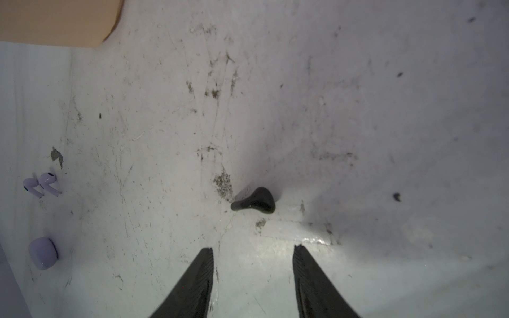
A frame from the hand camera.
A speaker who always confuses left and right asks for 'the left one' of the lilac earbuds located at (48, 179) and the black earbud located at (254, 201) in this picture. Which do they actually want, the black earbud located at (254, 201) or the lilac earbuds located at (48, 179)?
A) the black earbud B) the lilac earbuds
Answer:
A
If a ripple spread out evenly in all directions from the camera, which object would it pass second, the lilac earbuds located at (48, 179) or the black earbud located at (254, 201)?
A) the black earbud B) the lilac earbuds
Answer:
B
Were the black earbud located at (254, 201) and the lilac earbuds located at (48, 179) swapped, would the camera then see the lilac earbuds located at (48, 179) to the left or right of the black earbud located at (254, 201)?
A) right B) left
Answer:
A
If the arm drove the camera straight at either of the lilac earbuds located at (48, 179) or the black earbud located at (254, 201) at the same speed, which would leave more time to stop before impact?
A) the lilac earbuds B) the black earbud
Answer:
A
